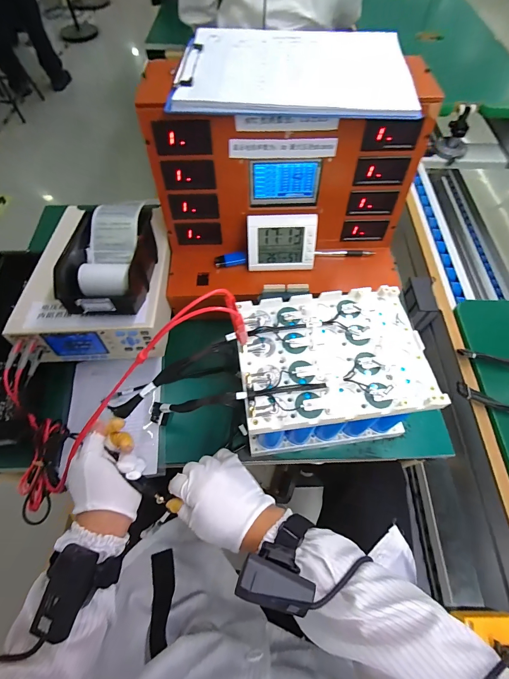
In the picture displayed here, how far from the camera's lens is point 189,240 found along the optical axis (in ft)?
1.888

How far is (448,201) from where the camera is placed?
4.400 feet

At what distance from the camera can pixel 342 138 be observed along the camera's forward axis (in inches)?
17.62

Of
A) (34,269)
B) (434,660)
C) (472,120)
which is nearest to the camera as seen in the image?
(434,660)

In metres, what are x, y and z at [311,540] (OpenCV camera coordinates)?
(0.060, 0.211, 0.334)

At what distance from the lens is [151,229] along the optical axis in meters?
0.526

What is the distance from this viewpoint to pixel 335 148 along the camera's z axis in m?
0.456

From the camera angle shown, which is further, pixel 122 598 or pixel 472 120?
pixel 472 120

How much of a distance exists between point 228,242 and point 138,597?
22.17 inches

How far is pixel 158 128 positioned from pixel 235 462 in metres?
0.462

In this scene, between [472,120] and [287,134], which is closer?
[287,134]

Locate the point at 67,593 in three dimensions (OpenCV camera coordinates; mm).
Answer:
(-170, 230, 289)

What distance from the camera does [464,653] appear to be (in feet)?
0.830

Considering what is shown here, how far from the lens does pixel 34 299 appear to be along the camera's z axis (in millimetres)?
510

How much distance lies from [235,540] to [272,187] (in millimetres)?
490

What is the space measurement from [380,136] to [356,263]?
200 mm

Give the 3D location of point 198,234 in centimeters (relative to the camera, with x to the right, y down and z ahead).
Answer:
(-10.0, -18.7, 56.7)

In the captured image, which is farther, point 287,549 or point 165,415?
point 165,415

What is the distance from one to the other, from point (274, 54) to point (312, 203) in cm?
20.6

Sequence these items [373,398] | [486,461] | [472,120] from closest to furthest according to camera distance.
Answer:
[373,398], [486,461], [472,120]

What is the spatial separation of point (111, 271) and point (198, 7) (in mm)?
1143

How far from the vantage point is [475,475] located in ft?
1.605

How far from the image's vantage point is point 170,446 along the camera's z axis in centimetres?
50.1
